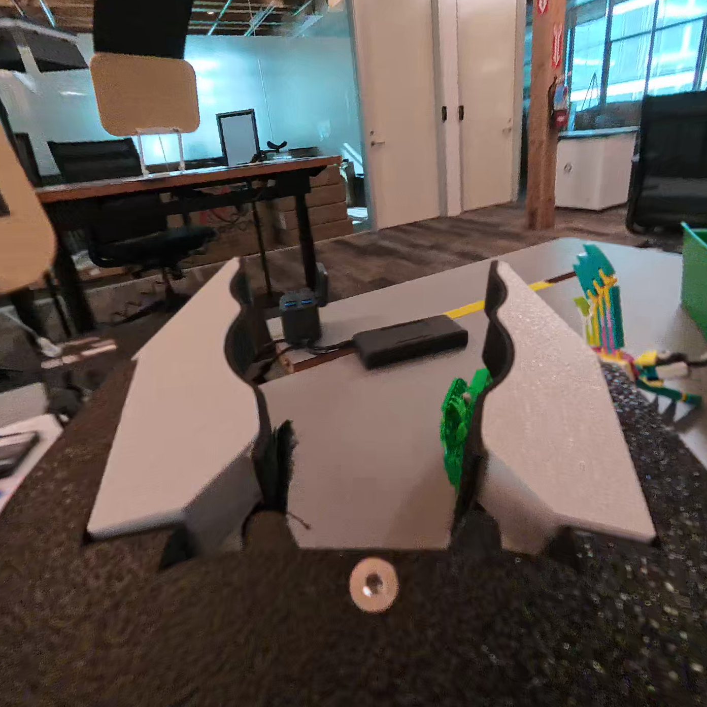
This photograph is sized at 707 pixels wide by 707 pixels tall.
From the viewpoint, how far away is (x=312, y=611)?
0.052m

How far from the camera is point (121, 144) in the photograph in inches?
87.88

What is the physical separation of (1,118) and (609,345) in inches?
63.47

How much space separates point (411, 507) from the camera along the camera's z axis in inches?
11.68

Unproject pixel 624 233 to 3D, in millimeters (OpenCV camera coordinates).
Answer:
(2251, -1009, 3181)

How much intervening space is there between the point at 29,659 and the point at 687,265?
62.7cm

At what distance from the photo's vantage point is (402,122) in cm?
403.4

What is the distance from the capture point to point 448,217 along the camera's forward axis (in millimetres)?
4544

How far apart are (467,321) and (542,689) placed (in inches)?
20.60

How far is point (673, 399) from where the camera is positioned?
1.075ft

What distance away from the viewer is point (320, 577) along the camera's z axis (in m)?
0.055

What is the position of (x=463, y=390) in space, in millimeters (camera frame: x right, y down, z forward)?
(86, 25, 318)

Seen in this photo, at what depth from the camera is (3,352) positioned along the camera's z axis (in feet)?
6.993

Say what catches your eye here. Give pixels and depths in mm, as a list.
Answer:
- grey table [372, 457]: 344 mm
- black power brick [409, 340]: 468 mm
- USB hub [301, 314]: 509 mm
